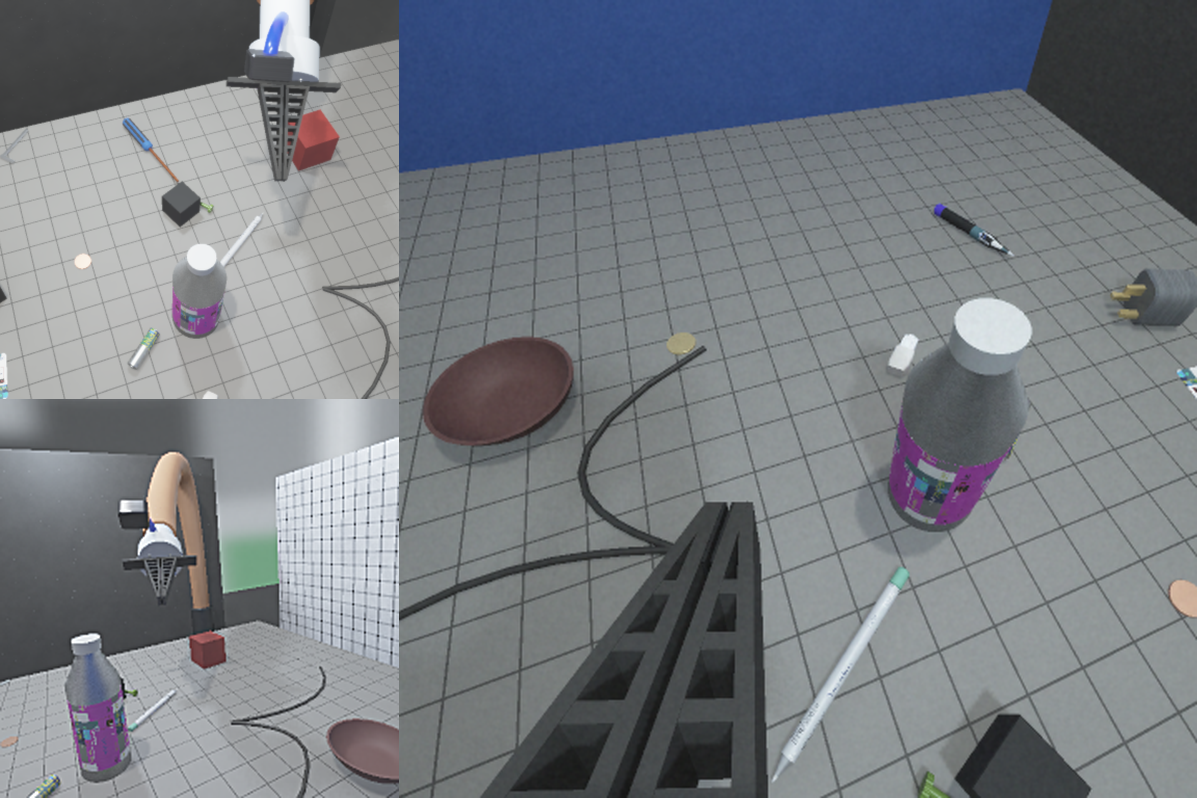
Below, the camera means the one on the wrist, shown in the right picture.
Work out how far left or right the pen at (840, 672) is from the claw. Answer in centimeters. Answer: I'd say 2.0cm to the right.
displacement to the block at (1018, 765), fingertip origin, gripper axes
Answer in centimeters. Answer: You'd move 9.9cm to the right, 15.2cm down and 1.2cm forward.
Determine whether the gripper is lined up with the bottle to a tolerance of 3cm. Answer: no
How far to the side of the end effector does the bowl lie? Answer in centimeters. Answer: Roughly 23.5cm to the left for the bowl.
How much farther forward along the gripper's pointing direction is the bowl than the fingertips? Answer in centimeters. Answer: Roughly 21.7cm ahead of the tips.
